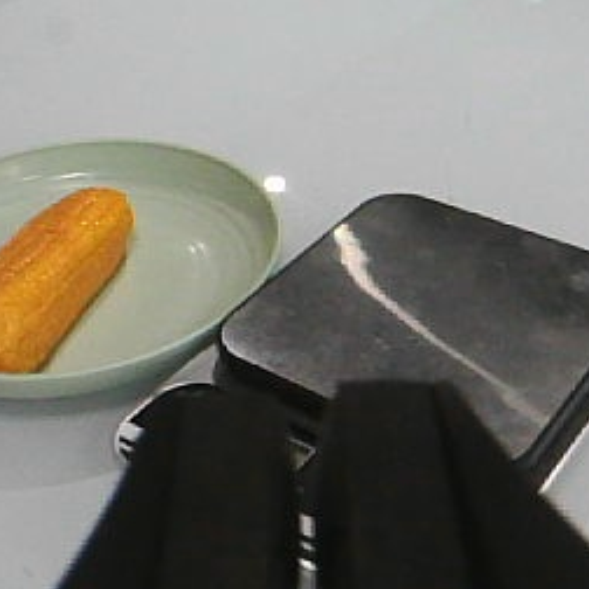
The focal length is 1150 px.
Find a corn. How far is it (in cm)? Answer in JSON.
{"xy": [1, 323], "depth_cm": 46.4}
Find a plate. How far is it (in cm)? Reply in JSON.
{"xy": [204, 244], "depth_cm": 56.7}
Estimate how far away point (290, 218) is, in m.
0.601
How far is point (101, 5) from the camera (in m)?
0.878
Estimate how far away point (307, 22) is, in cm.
83.4
